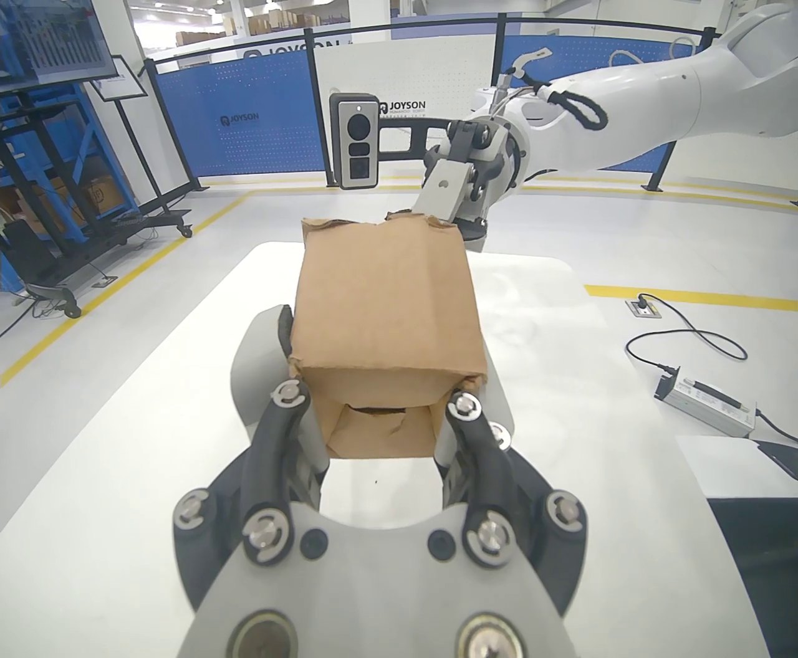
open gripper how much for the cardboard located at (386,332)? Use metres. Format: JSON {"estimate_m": 0.066}
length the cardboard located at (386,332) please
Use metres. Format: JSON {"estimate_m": 0.101}
